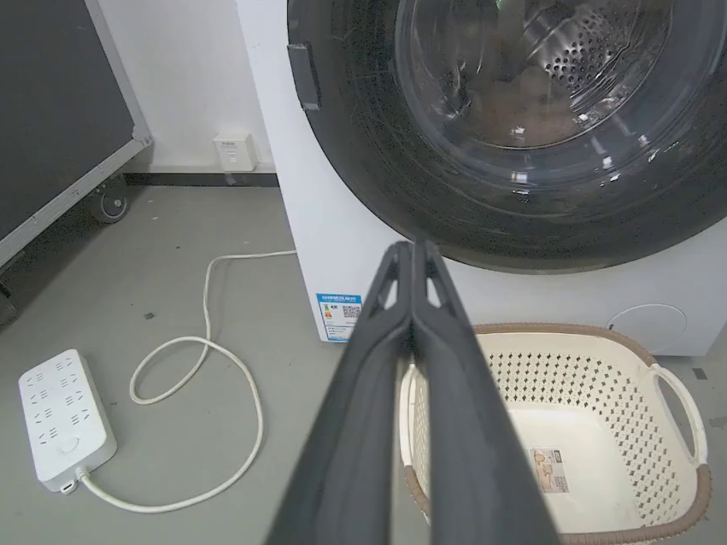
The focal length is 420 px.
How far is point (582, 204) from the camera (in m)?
0.46
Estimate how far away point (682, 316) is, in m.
0.59
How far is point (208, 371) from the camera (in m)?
0.70
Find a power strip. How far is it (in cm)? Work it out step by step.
Location: (73, 443)
Edge pixels: (29, 436), (101, 408)
Apparent size = sqrt((101 - 29)**2 + (436 - 408)**2) = 77 px
Real size ~ 10.5 cm
Depth = focal length * real size / apparent size = 420 * 10.5 / 77 = 57.3 cm
